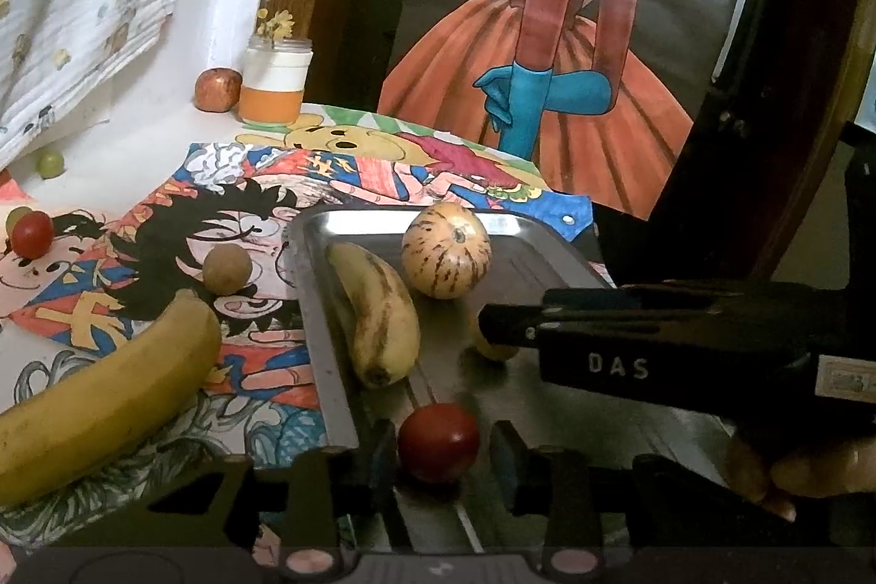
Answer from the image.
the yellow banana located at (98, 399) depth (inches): 4.4
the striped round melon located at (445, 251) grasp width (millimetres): 48
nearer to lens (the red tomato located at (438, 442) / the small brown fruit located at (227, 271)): red tomato
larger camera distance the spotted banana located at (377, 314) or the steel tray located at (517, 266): steel tray
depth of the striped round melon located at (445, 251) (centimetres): 23.4
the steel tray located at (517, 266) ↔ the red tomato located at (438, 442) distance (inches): 7.5
